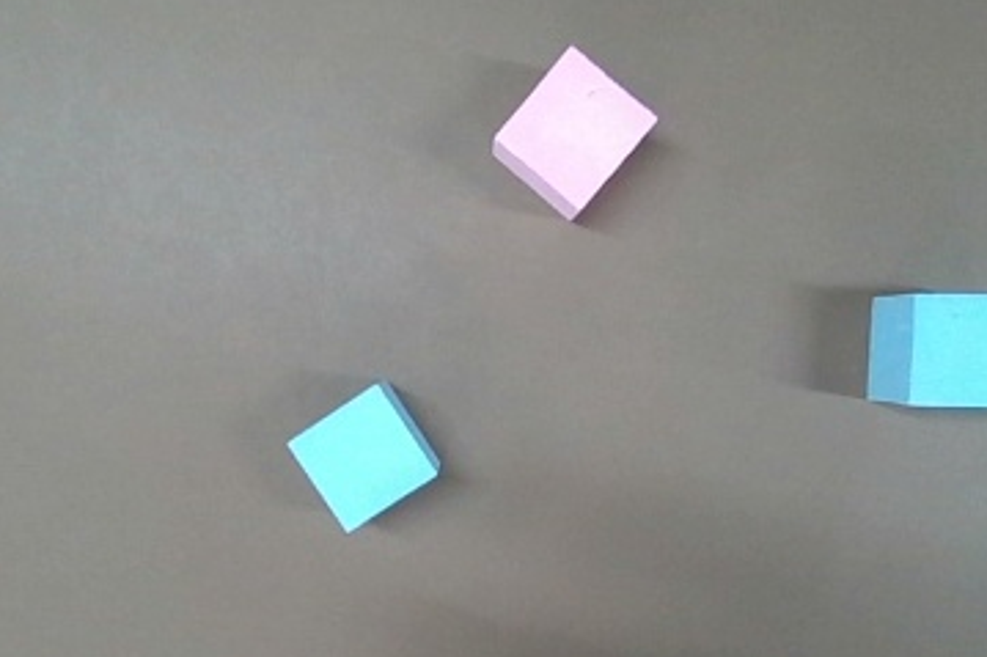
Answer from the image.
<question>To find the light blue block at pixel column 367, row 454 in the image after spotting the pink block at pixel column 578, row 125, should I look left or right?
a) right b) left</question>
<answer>b</answer>
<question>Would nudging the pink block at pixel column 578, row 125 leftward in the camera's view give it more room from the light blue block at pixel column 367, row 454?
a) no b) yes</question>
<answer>a</answer>
